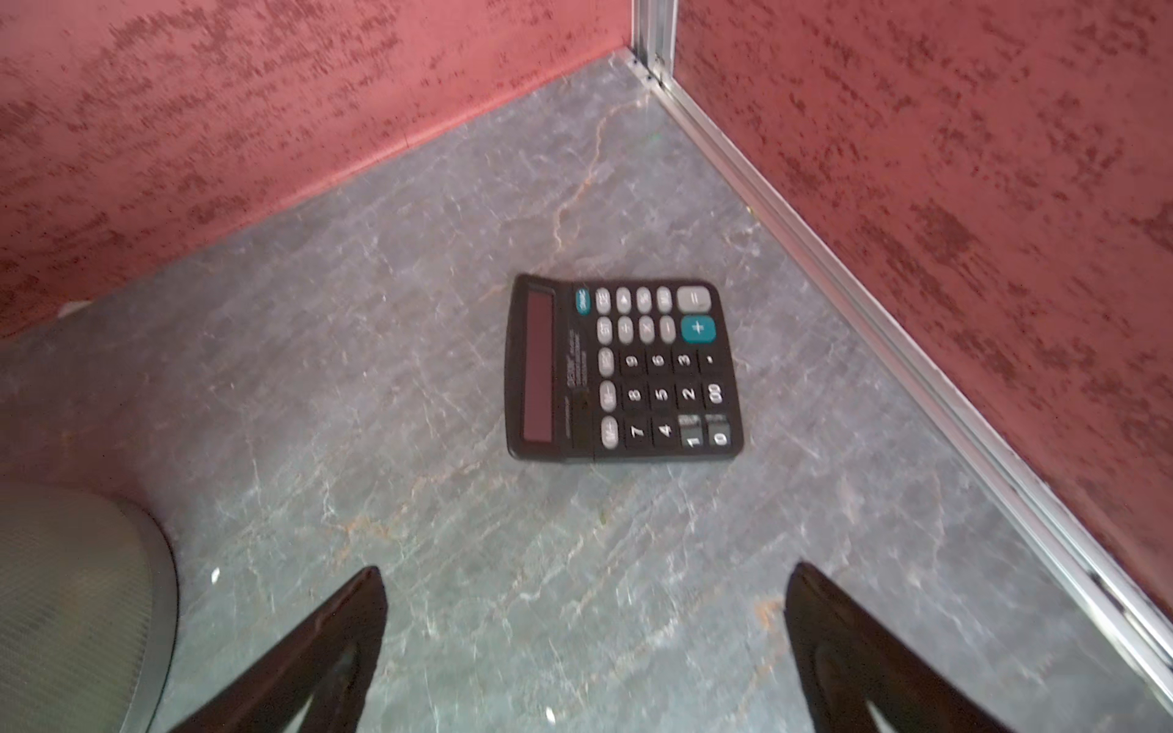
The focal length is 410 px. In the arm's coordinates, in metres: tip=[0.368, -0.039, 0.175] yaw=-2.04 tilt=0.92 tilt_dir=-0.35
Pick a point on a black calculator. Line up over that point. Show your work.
Black calculator: at (623, 368)
Spot straight below the gripper: (622, 580)
Offset right in the picture ≈ 0.006 m
Offset up in the picture ≈ 0.114 m
Picture right, in the arm's axes = (cos(yaw), sin(yaw)) = (cos(-2.04), sin(-2.04)) = (-0.452, -0.892)
Picture up, in the arm's axes = (-sin(yaw), cos(yaw)) = (0.892, -0.452)
Move = offset right × picture right + offset up × picture up = 0.006 × (-0.452, -0.892) + 0.114 × (0.892, -0.452) = (0.099, -0.057) m
Target = tip + move = (0.368, -0.039) + (0.099, -0.057) = (0.467, -0.096) m
Distance to move = √(0.099² + (-0.057)²) = 0.114 m
Lined up before moving (within 0.02 m)? 0.114 ≥ 0.02, so no
